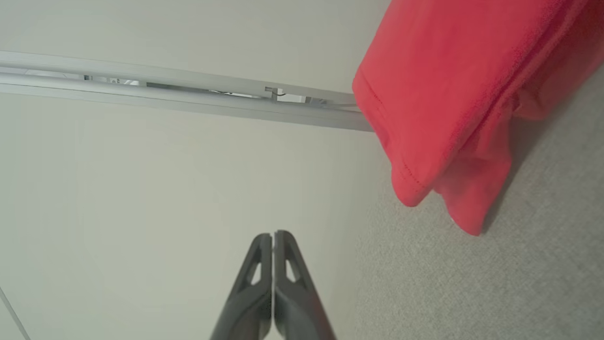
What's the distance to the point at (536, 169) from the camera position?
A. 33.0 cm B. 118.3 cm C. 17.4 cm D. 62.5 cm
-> C.
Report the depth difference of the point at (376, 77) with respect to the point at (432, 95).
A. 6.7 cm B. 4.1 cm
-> A.
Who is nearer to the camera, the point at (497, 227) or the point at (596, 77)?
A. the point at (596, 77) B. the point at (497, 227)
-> A.
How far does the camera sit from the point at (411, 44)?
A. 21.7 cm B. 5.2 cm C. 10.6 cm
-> A.
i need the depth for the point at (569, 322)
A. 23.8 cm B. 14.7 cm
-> B.
